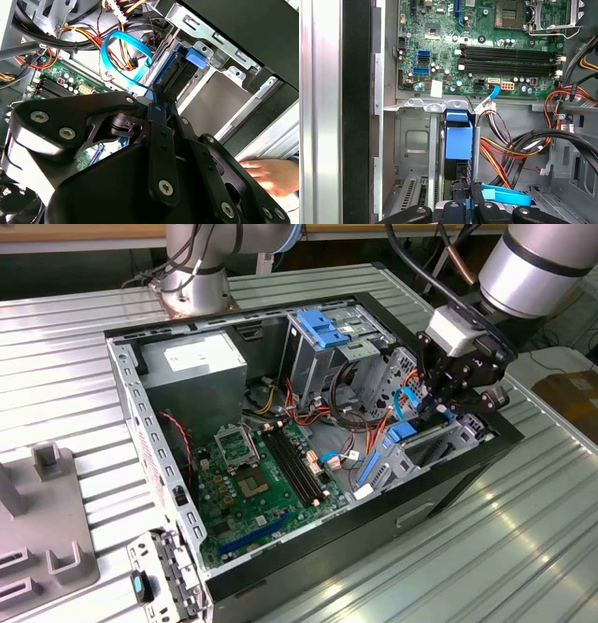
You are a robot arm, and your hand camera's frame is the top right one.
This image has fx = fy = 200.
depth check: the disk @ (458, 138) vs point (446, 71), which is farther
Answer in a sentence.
As for the disk @ (458, 138) and point (446, 71), the farther away is point (446, 71).
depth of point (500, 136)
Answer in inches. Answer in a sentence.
The camera sees point (500, 136) at a depth of 11.4in.
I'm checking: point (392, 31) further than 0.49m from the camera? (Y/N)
N
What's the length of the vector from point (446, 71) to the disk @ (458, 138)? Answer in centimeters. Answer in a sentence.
The disk @ (458, 138) lies at a distance from point (446, 71) of about 15.4cm.
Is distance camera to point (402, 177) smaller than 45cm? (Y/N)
Y
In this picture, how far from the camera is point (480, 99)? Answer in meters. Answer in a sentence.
Point (480, 99) has a depth from the camera of 0.314m.
